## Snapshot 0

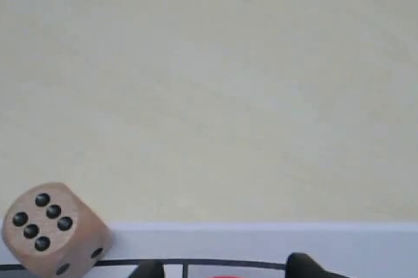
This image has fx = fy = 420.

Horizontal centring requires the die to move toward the right.
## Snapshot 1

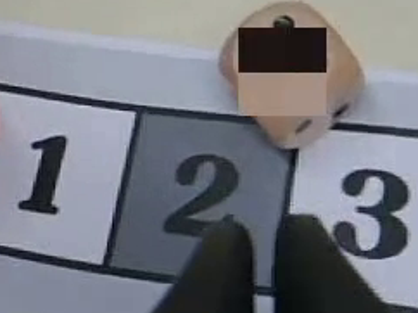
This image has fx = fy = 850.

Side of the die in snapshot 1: right.
